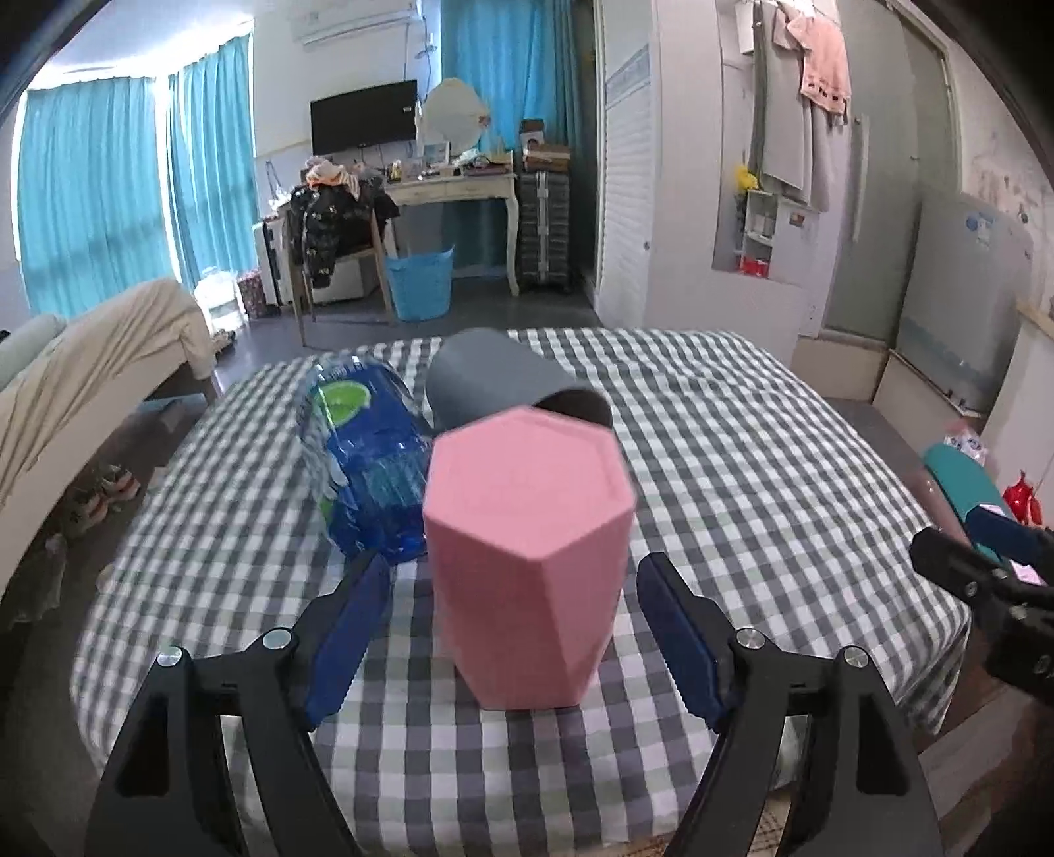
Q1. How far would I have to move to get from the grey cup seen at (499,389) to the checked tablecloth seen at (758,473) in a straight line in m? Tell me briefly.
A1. It comes to 0.176 meters.

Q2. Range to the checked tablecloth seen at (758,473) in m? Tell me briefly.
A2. About 0.229 meters from the camera.

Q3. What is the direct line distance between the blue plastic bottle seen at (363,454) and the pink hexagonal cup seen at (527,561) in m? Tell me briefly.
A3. About 0.100 meters.

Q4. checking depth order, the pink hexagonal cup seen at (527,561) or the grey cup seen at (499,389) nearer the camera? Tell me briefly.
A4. Pretty sure it's the pink hexagonal cup.

